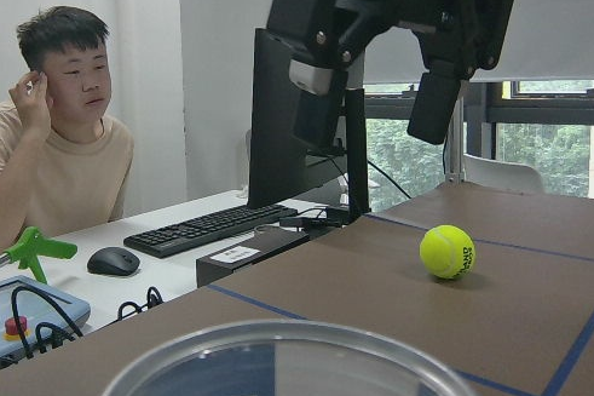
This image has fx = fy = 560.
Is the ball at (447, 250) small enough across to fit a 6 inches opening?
yes
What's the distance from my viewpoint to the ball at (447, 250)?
The distance between the lens and the ball at (447, 250) is 70.7 centimetres.
